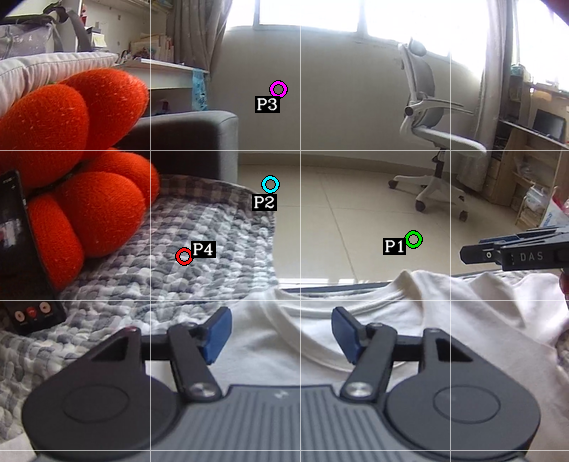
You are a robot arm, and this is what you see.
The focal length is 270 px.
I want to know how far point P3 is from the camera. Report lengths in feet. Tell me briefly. Roughly 5.4 ft from the viewpoint.
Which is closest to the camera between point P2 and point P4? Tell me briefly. Closer: point P4
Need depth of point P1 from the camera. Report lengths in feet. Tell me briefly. 3.7 ft, roughly.
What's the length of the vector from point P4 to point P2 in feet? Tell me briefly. 4.4 ft
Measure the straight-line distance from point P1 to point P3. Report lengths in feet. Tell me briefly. I get 4.5 ft.
